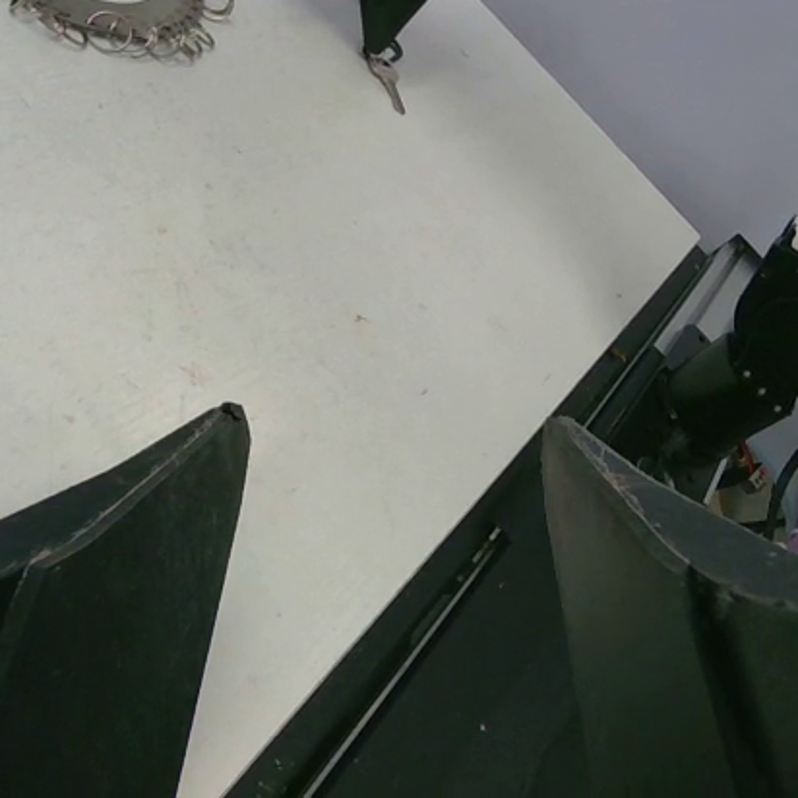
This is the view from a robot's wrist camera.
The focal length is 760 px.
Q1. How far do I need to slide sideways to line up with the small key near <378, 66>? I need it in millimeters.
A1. To line the gripper up with the small key near <378, 66>, it needs to move 28 mm left.

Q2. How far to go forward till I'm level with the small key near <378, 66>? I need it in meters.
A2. Along where the gripper points, the separation between its tips and the small key near <378, 66> is 0.410 m.

